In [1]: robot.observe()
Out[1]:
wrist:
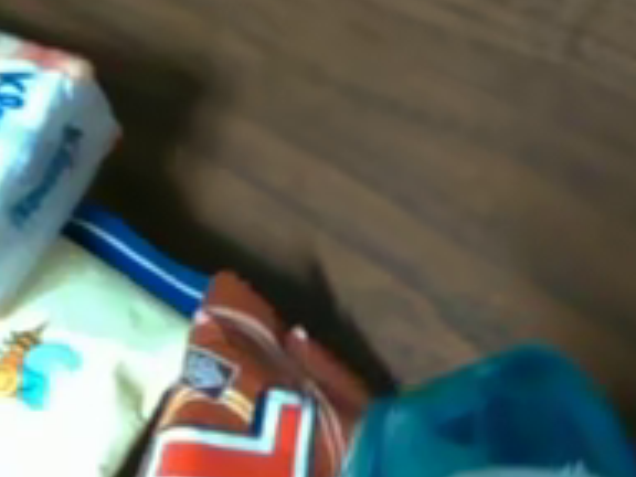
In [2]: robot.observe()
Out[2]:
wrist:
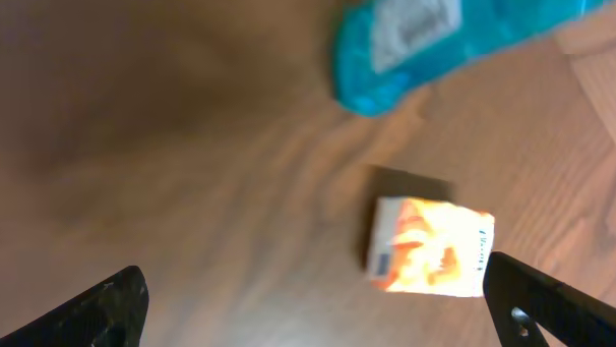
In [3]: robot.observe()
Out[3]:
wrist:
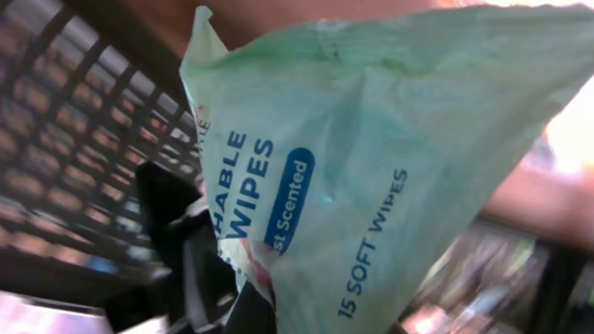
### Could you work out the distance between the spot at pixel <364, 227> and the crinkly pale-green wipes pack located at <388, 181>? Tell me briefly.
Roughly 12 mm in a straight line.

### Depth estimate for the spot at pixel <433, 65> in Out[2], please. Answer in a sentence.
I'd estimate 143 mm.

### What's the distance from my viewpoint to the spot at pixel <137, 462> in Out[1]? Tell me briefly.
Roughly 235 mm from the viewpoint.

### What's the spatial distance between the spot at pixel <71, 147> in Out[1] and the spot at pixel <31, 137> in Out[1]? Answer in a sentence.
It's about 11 mm.

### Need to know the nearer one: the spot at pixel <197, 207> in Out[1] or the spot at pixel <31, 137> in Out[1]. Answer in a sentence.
The spot at pixel <31, 137> in Out[1] is in front.

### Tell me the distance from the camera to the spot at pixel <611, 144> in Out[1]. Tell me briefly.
Roughly 253 mm from the viewpoint.

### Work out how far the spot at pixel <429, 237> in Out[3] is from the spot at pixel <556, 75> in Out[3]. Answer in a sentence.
I get 48 mm.

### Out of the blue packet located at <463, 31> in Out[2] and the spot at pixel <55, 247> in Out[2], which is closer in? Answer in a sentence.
The blue packet located at <463, 31> in Out[2] is closest.

